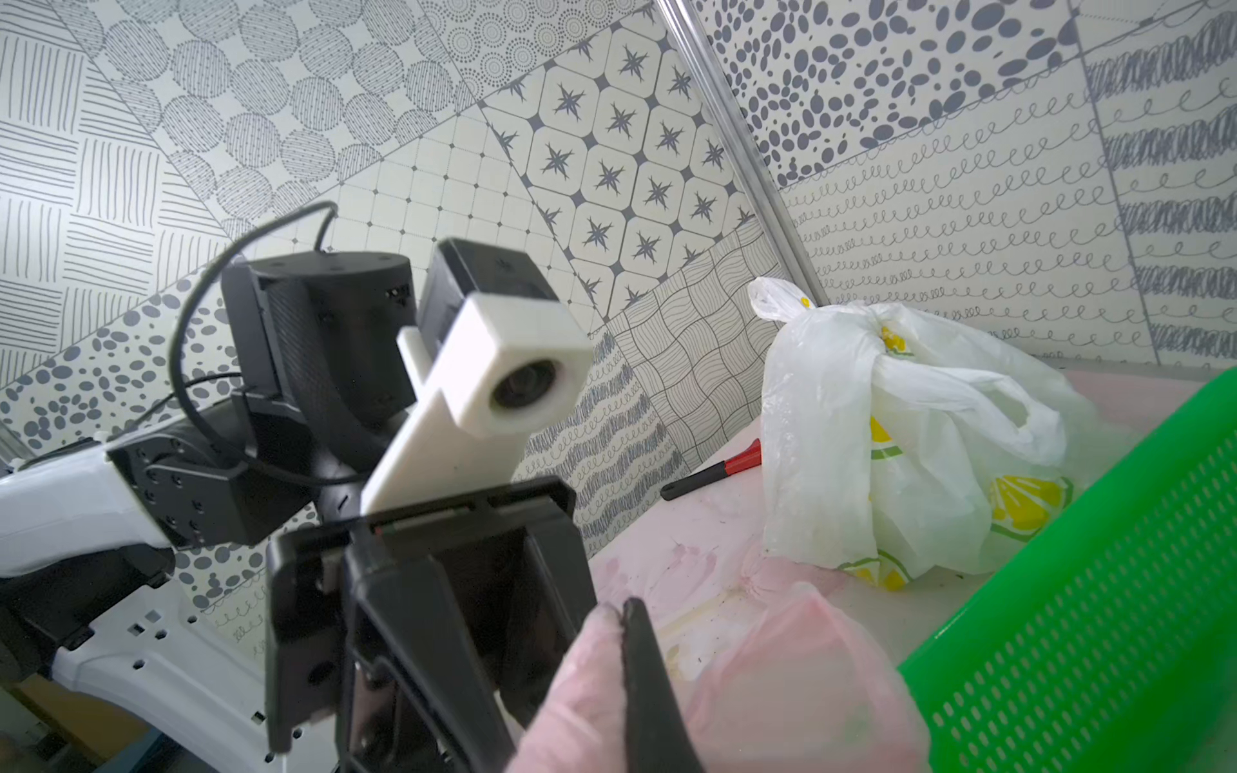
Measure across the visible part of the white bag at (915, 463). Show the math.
True size ≈ 20.8 cm
Edges: (880, 586), (957, 323)
Apparent size = √((957 − 880)² + (586 − 323)²) = 274 px
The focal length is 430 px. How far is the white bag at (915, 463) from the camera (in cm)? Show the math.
Depth = focal length × true size / apparent size = 430 × 20.8 / 274 = 32.6 cm
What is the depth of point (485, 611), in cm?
14.7
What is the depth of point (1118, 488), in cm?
22.9
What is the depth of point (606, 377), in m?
0.684
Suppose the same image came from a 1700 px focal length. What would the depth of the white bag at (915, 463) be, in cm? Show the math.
Depth = focal length × true size / apparent size = 1700 × 20.8 / 274 = 129.1 cm
